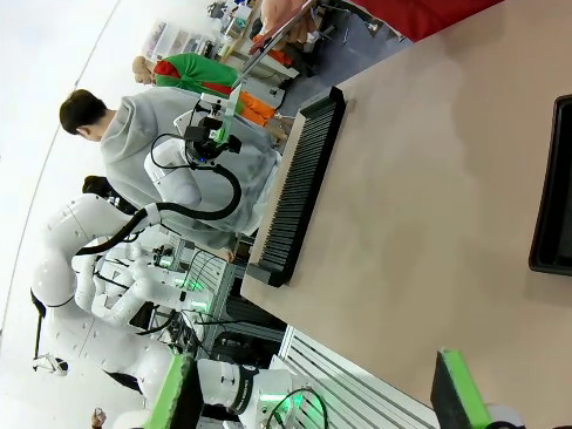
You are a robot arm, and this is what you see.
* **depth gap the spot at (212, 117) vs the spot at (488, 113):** 390mm
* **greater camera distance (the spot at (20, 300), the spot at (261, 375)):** the spot at (20, 300)
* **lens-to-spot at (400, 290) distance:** 571mm
